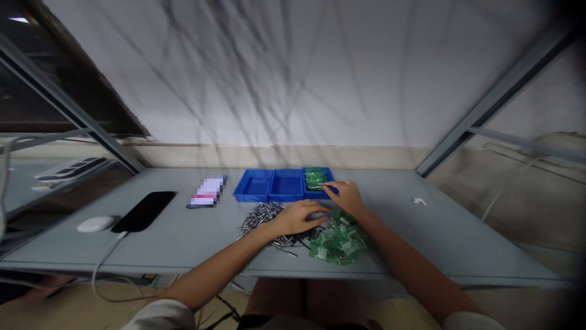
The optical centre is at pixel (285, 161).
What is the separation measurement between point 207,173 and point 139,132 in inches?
11.96

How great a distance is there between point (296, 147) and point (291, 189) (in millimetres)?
195

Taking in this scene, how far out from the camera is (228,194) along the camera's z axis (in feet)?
1.455

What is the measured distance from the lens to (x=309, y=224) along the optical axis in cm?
28.8

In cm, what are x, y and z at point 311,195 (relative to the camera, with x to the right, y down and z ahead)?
(7.5, 12.9, 40.7)

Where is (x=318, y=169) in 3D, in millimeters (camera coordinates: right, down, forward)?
(112, 35, 483)

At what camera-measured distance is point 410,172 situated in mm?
543

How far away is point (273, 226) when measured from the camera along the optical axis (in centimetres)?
28.7

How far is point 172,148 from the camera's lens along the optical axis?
54.4 centimetres

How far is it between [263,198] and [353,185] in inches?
9.99

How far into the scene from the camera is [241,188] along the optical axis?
0.437 m

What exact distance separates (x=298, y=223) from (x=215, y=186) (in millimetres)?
330

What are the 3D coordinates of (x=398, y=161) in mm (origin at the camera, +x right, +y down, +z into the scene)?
(425, 1, 531)

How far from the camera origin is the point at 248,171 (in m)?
0.487

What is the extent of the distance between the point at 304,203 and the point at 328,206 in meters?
0.118

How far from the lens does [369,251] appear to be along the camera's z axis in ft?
0.940

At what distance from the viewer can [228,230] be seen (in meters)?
0.342

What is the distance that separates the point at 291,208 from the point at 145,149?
25.81 inches
